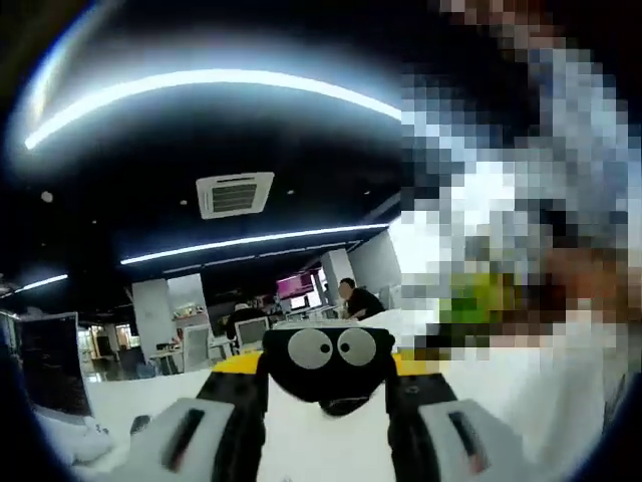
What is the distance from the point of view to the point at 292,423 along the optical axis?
261 millimetres

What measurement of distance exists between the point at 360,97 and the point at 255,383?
2.09 metres

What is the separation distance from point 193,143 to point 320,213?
274.6 cm

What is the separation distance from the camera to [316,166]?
261.9 centimetres

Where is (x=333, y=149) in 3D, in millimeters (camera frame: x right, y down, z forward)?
(99, -1301, 2388)

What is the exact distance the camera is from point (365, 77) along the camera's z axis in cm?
147.4

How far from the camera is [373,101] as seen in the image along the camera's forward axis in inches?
62.52

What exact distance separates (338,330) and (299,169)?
274.7 centimetres

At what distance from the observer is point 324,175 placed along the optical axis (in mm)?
2872

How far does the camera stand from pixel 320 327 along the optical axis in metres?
0.10

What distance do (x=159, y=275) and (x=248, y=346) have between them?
11.242 ft

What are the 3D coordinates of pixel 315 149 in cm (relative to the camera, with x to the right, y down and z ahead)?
(-11.9, -125.0, 229.3)

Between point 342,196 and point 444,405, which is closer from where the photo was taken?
point 444,405

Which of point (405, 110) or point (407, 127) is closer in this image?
point (405, 110)

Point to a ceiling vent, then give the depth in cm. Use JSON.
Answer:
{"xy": [235, 193], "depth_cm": 234.7}

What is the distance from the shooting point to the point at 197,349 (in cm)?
127.3

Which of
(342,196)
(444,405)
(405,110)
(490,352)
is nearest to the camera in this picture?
(444,405)

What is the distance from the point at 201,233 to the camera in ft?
10.20

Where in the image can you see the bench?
(150, 397)
